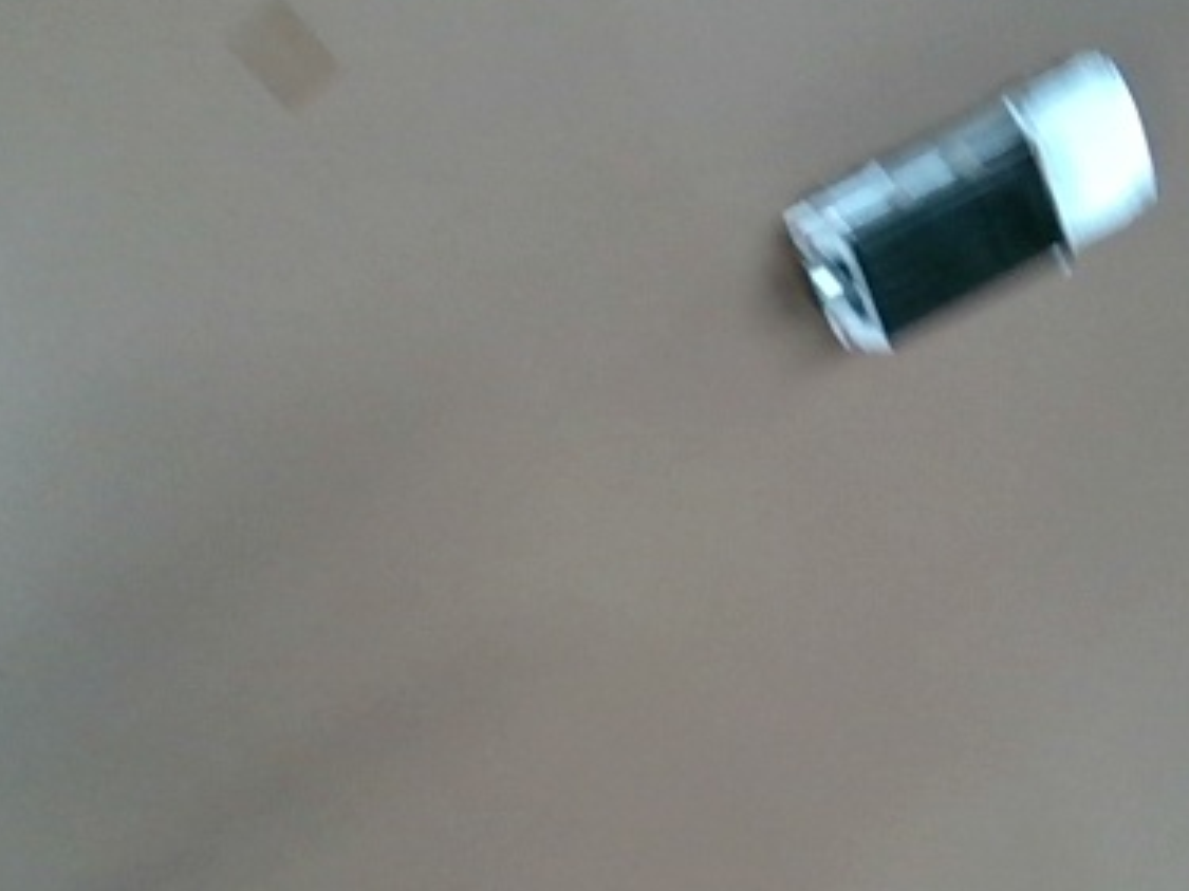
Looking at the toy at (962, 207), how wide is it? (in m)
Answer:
0.059
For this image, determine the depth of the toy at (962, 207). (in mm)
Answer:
434
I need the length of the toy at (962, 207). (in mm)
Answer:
137
